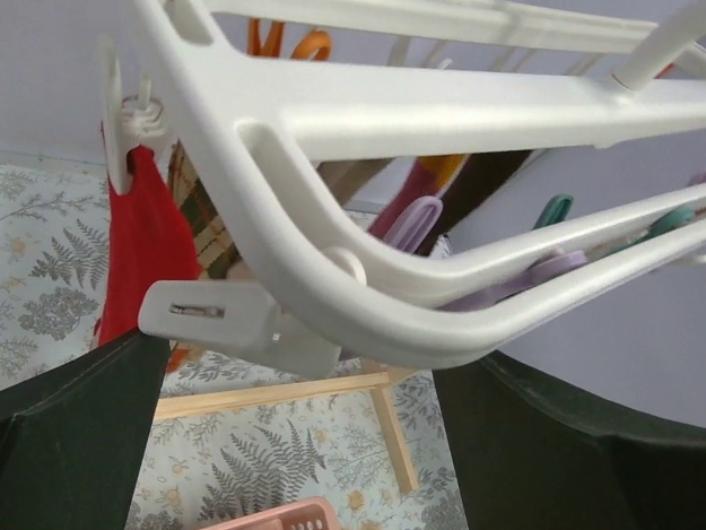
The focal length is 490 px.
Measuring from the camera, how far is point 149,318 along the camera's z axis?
123 mm

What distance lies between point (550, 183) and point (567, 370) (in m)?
0.304

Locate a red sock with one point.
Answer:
(147, 252)

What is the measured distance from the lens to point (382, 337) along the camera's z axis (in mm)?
75

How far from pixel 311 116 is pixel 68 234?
1.687ft

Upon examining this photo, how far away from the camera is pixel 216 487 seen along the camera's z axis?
0.474m

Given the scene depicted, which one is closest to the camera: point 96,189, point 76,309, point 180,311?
point 180,311

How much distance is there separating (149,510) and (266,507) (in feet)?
0.391

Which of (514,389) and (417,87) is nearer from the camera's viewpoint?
(514,389)

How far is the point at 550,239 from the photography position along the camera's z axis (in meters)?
0.112

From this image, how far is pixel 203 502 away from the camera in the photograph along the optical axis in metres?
0.459

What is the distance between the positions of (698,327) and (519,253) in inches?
27.76

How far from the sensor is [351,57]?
0.567 metres

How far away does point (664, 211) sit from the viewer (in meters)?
0.153

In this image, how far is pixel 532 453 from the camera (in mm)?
86

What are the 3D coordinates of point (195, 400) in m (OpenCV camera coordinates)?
(-0.165, 0.142, 0.494)

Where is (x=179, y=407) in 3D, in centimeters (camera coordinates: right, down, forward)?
(-17.9, 14.6, 48.2)

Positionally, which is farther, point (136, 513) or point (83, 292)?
point (83, 292)
